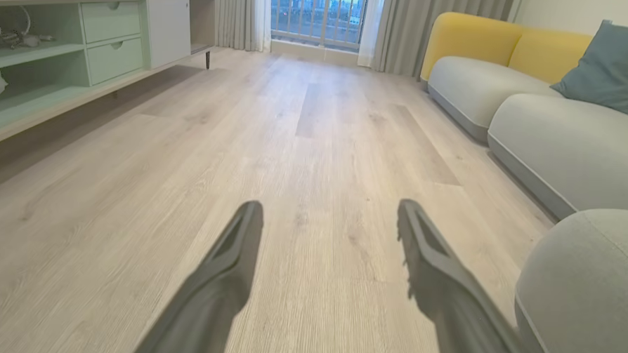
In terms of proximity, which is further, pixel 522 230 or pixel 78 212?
pixel 522 230

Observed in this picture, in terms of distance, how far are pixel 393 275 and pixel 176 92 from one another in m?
1.637

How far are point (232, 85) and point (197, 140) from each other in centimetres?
93.2

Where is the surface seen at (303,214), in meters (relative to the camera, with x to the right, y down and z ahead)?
(-0.033, 0.116, 1.062)

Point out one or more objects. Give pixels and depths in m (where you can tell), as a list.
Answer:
- long low cabinet (32, 60)
- blue cushion (615, 63): 1.477 m
- seat (602, 305): 0.462 m

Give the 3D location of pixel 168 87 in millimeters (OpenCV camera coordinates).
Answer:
(-839, -518, 2045)

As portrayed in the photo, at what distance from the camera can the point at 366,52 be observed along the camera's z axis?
365.1 centimetres

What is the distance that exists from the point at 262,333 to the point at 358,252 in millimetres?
346

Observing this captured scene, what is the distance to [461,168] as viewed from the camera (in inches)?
60.29

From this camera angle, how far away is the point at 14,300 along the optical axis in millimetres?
688

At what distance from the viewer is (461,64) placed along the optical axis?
2.262 meters

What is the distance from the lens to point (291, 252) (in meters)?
0.903

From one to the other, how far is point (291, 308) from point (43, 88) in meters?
1.156

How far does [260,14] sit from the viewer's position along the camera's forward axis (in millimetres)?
3380

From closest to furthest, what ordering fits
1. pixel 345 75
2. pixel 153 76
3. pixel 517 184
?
pixel 517 184 < pixel 153 76 < pixel 345 75

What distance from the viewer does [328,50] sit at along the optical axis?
3.614 m

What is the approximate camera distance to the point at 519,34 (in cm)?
254.1

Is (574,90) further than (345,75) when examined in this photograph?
No
